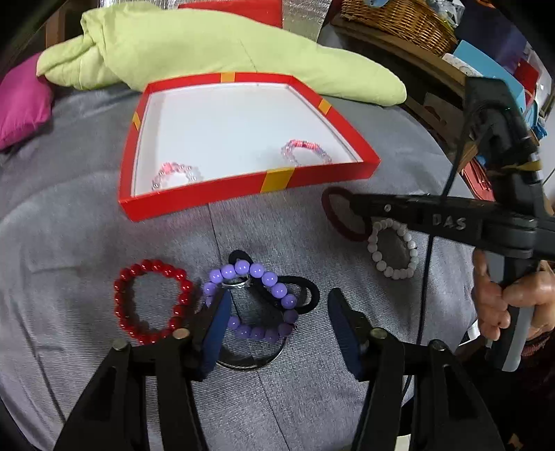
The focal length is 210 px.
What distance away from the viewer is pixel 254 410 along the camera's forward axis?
107mm

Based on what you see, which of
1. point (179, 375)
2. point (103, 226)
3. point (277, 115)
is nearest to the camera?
point (179, 375)

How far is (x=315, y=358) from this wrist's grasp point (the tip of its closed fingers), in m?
0.058

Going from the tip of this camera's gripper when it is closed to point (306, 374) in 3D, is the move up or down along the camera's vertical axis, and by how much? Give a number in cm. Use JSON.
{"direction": "down", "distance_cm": 6.0}

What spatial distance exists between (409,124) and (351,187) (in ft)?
1.389

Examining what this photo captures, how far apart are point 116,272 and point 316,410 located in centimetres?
18.0

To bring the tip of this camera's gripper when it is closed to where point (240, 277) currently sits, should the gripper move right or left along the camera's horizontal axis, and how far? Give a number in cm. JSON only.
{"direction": "left", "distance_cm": 2.3}

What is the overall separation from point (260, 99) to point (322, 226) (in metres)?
0.239

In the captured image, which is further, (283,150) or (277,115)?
(277,115)

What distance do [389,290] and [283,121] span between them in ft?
0.792

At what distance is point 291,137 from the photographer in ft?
0.783

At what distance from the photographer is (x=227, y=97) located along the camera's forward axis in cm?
27.3

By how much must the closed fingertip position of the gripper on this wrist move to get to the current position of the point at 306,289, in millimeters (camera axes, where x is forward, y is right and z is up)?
(25, 22, -4)

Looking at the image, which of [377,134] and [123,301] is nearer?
[123,301]

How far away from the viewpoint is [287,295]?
4.97 inches

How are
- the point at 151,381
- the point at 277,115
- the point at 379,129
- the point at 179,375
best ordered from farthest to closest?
1. the point at 379,129
2. the point at 277,115
3. the point at 151,381
4. the point at 179,375

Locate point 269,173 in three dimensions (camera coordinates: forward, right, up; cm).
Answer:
(17.0, -0.6, 5.3)

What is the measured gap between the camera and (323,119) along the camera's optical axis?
0.930ft

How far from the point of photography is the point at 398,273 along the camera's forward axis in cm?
17.6

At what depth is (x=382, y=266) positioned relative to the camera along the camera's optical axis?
175 millimetres

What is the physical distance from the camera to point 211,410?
0.100 metres

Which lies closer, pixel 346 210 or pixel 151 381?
pixel 151 381

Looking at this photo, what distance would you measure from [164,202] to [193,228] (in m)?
0.032

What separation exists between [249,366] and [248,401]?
2.6cm

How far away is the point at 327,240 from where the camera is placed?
180 millimetres

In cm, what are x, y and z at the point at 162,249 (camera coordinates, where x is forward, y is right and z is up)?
(14.7, -8.9, -0.9)

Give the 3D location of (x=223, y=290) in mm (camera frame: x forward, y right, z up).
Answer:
(116, -31, -30)
